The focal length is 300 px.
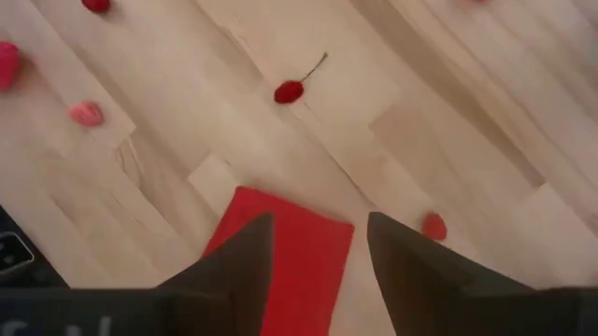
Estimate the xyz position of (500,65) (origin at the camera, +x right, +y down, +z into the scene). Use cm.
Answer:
(19.3, -9.9, 28.2)

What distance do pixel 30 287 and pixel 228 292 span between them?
16.62 inches

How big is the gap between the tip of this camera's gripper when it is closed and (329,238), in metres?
0.201

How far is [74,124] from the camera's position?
1.104ft

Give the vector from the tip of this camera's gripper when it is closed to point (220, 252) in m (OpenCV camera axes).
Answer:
(-0.029, 0.001, -0.036)

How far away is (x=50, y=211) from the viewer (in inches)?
13.74

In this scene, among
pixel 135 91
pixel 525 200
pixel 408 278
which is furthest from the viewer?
pixel 135 91

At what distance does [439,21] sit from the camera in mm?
285

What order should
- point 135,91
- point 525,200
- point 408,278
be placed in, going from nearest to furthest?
point 408,278 → point 525,200 → point 135,91

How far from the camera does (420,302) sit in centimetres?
7.1

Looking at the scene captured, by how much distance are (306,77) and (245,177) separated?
121 mm

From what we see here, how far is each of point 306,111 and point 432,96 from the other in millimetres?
123

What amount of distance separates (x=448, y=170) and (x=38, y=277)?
0.471 meters

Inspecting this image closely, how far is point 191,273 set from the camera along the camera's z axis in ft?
0.206

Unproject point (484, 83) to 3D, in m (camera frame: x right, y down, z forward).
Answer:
(0.180, -0.083, 0.285)

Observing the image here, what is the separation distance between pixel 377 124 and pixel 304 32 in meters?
0.117

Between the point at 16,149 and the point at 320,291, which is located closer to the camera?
the point at 320,291

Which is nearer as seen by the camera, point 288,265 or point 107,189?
point 288,265

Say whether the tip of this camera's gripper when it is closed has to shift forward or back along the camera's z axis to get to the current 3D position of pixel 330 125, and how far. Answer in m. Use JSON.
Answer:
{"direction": "forward", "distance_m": 0.194}

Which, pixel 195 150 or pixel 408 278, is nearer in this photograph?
pixel 408 278

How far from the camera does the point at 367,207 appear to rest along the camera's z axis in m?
0.306

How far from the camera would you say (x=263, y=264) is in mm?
83

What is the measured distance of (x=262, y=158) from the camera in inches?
12.35

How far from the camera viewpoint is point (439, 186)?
0.298 meters

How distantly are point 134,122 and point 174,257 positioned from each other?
15.5 centimetres

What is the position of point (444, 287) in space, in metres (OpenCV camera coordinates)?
(0.030, 0.024, 0.062)

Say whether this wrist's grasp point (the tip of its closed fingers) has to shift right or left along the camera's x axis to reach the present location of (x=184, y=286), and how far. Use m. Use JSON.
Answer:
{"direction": "left", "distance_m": 0.032}
